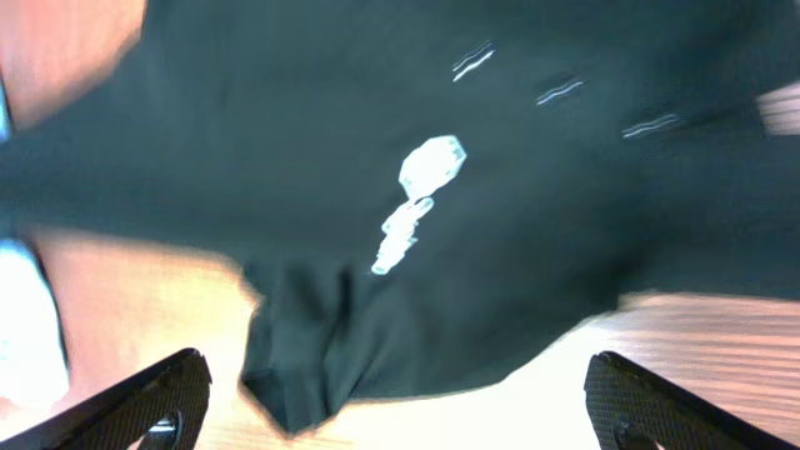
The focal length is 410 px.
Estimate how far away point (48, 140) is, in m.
0.39
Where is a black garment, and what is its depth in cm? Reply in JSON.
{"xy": [231, 150], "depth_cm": 28.2}
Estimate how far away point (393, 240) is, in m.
0.24
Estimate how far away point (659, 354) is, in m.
0.19
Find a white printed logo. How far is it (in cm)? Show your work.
Location: (431, 164)
Endpoints: (377, 255), (450, 135)
Span in pixels = √((450 - 377)² + (255 - 135)²) = 140 px
Real span ≈ 8.1 cm
Depth = focal length · real span / span in pixels = 410 · 8.1 / 140 = 23.7 cm
